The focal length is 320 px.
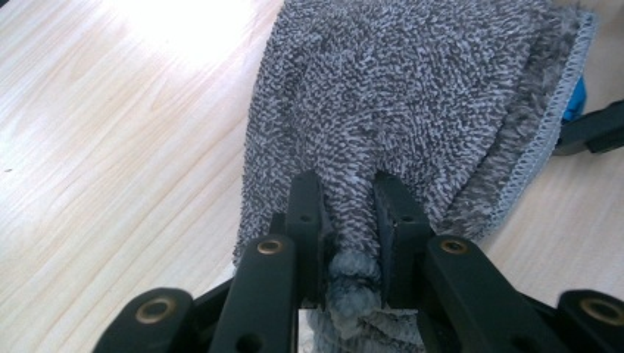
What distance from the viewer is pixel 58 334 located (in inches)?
6.37

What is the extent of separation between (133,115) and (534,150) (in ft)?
0.679

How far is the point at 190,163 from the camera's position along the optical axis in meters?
0.180

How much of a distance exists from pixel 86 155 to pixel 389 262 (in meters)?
0.197

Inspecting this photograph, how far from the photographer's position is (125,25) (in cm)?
22.0

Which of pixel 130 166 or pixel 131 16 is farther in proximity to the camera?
pixel 131 16

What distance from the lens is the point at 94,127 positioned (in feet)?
0.651

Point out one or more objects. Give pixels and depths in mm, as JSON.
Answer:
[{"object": "cloth", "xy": [411, 94], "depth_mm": 102}]

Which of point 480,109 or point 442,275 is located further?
point 480,109

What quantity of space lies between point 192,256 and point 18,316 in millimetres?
99

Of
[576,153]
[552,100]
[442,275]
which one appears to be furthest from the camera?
[576,153]

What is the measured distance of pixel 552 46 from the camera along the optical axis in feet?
0.320

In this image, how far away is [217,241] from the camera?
0.538 feet

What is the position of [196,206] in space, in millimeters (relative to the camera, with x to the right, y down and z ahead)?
(-62, 16, 172)

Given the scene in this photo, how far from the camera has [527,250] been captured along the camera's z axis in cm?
14.1

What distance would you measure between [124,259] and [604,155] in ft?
0.799

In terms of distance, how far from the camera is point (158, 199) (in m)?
0.176

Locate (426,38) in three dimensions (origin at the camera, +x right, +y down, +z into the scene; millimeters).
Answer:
(38, -46, 107)
